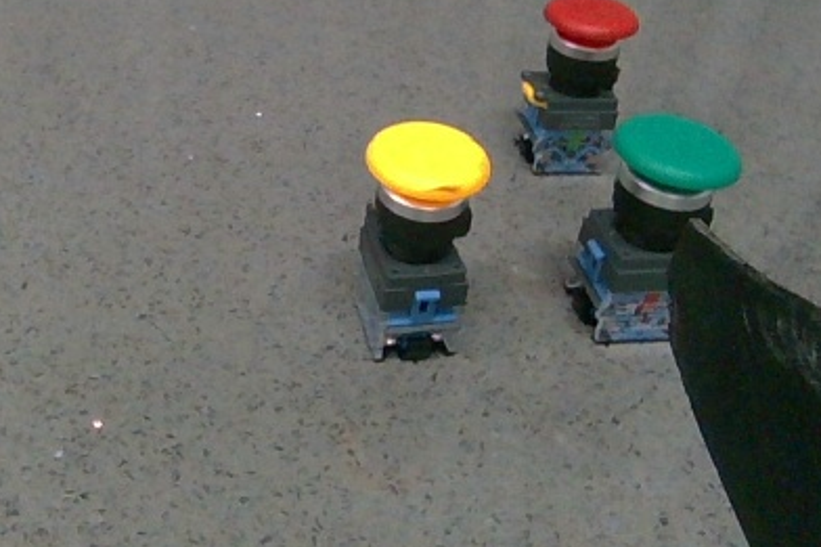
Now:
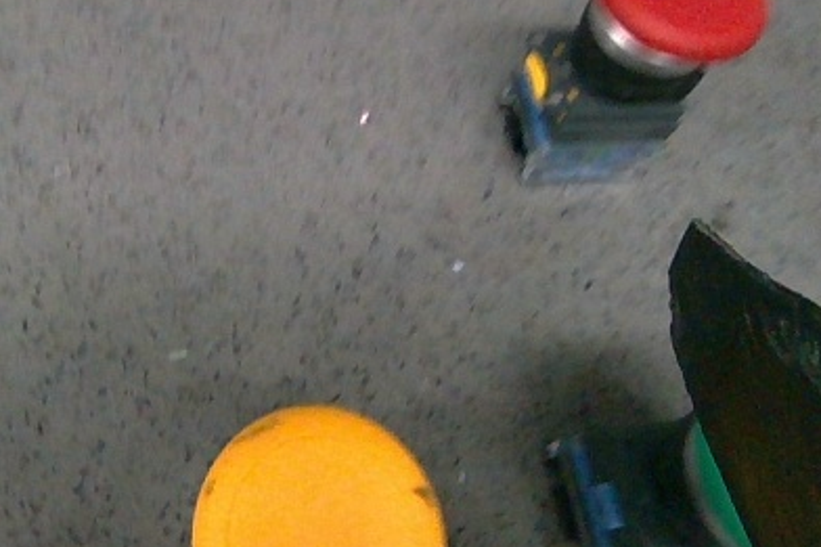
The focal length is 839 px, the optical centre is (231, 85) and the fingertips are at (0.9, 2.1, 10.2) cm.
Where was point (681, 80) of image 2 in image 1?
[608, 64]
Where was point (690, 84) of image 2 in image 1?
[614, 70]
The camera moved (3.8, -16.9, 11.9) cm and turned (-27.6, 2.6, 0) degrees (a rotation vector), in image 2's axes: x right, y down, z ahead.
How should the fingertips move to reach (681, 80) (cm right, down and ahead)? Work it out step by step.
In image 1: (608, 64)
Lens distortion: small
With the camera's turn undone = (608, 64) rotated by (27.6, -2.6, 0) degrees = (612, -375)
Disparity in y = -375 - 80 = -455 px
Pixels from centre = -375 - 85 = -460 px
Depth = (focal length * move down - pixels from centre * move ahead) / disparity = (839 * (-16.9) - (-460) * 11.9) / (-455) = (-14179.1 - (-5474)) / (-455) = -8705.1 / (-455) = 19.1 cm
Right of the camera = (x - centre x) * depth / focal length = (681 - 231) * 19.1 / 839 = 10.2 cm
Down from the camera = (y - centre y) * depth / focal length = (80 - 85) * 19.1 / 839 = -0.1 cm
Offset = (right, down, depth) - fingertips = (10.2, -0.1, 19.1) - (0.9, 2.1, 10.2) = (9.3, -2.2, 8.9) cm
Would closing now pinch that exact spot? no
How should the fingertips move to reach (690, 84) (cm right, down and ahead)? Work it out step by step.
In image 1: (614, 70)
Lens distortion: small
With the camera's turn undone = (614, 70) rotated by (27.6, -2.6, 0) degrees = (617, -368)
Disparity in y = -368 - 84 = -452 px
Pixels from centre = -368 - 85 = -453 px
Depth = (focal length * move down - pixels from centre * move ahead) / disparity = (839 * (-16.9) - (-453) * 11.9) / (-452) = (-14179.1 - (-5390.7)) / (-452) = -8788.4 / (-452) = 19.4 cm
Right of the camera = (x - centre x) * depth / focal length = (690 - 231) * 19.4 / 839 = 10.6 cm
Down from the camera = (y - centre y) * depth / focal length = (84 - 85) * 19.4 / 839 = 0.0 cm
Offset = (right, down, depth) - fingertips = (10.6, 0.0, 19.4) - (0.9, 2.1, 10.2) = (9.7, -2.1, 9.2) cm
Would closing now pinch that exact spot? no
